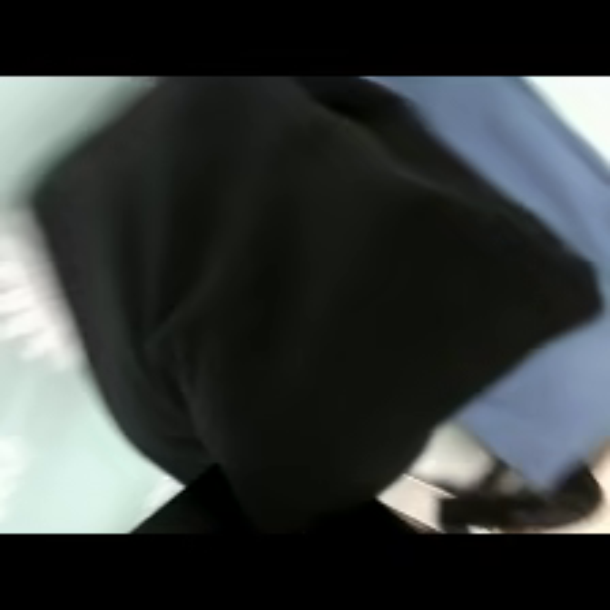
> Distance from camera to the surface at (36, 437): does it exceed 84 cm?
no
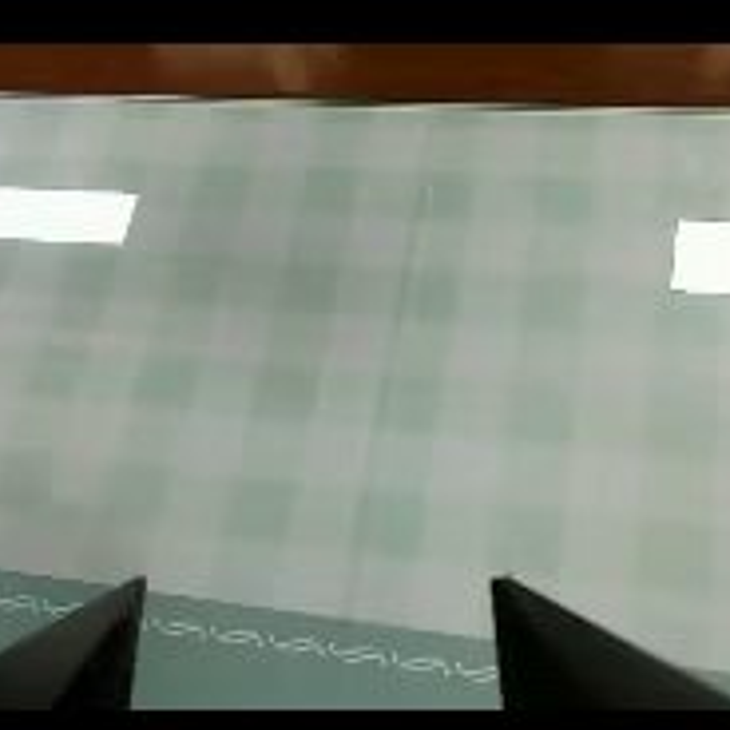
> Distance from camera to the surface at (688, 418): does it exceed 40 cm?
yes
